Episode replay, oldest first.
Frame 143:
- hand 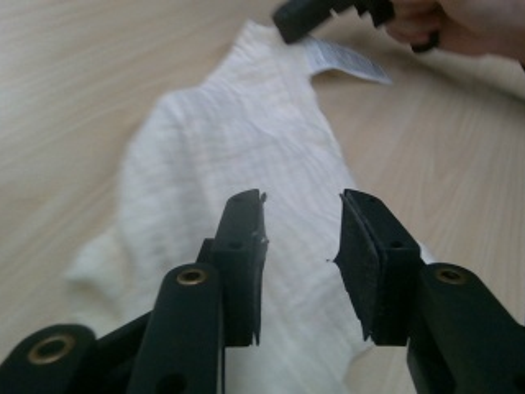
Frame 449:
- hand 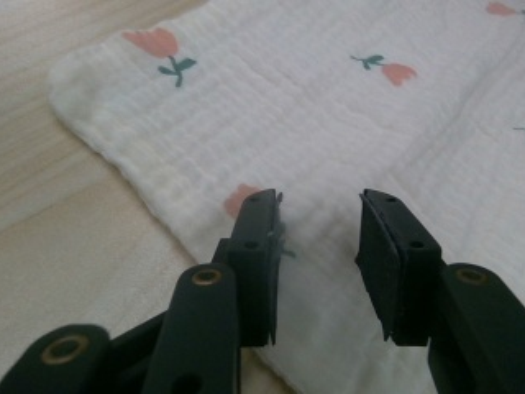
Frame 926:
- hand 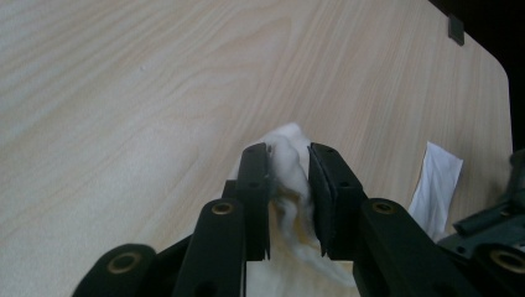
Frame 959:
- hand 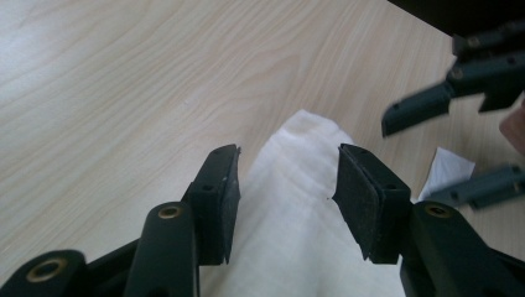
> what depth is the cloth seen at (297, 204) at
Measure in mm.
168 millimetres.
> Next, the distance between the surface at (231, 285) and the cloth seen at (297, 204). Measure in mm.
60 millimetres.
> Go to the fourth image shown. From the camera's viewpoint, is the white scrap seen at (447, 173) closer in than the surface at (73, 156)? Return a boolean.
False
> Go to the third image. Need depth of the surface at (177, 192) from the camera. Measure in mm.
120 millimetres.
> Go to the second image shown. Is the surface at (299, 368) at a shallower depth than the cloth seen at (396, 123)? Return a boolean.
True
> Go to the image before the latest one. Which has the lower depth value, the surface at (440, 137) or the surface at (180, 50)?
The surface at (180, 50).
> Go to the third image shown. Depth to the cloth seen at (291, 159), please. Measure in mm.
99 millimetres.
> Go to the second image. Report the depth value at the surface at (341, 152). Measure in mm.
134 millimetres.
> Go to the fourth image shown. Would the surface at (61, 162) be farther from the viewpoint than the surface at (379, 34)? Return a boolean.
False
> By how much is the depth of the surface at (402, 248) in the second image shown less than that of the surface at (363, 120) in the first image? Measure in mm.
197 millimetres.
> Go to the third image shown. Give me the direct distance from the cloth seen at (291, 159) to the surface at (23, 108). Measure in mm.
111 millimetres.
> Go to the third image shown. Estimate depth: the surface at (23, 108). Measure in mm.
109 millimetres.
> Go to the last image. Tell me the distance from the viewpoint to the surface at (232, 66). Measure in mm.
216 millimetres.
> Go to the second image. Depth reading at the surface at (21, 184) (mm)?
108 millimetres.
